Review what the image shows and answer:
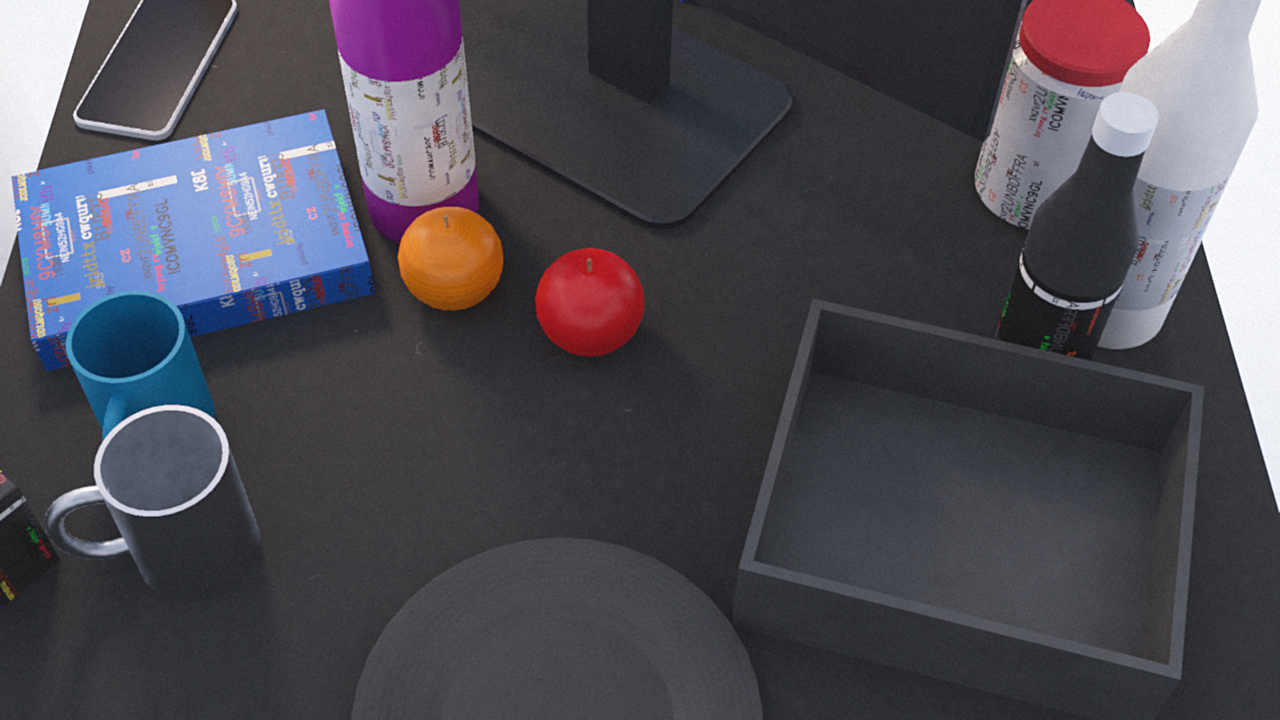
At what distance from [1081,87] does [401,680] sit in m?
0.54

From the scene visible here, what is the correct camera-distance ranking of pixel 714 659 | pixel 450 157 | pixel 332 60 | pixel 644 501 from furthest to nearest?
pixel 332 60 → pixel 450 157 → pixel 644 501 → pixel 714 659

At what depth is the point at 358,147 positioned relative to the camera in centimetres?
100.8

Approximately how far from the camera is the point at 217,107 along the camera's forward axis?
44.51 inches

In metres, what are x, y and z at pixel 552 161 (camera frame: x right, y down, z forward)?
(-0.061, -0.138, 1.090)

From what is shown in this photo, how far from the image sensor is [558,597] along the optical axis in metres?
0.89

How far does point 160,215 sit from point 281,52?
19.9 centimetres

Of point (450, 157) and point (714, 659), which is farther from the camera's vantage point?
point (450, 157)

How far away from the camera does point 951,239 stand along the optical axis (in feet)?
3.50

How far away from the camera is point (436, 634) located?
2.865ft

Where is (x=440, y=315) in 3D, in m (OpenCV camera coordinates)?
(-0.130, -0.029, 1.021)

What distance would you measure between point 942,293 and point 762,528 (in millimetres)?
261

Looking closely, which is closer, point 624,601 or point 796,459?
point 624,601

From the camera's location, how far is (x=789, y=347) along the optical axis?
1.01 meters

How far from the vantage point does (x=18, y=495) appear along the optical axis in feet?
2.78

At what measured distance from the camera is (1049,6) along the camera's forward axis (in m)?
0.98

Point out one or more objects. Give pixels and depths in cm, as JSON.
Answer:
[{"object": "bottle", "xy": [1082, 239], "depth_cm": 86.2}, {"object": "mug", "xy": [163, 478], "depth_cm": 90.4}]

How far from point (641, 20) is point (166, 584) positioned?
0.48 metres
